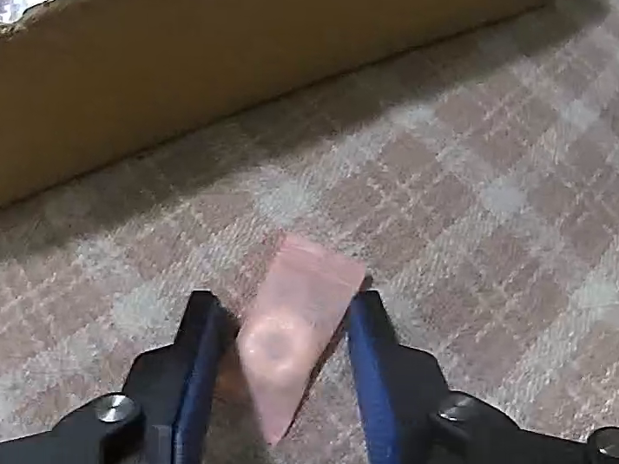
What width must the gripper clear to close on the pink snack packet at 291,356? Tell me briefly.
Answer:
Maybe 2.2 centimeters.
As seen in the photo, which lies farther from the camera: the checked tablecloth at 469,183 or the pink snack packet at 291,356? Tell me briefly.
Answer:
The checked tablecloth sits farther back.
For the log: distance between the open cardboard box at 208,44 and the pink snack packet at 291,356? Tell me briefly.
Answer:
Around 7.7 centimeters, point to point.
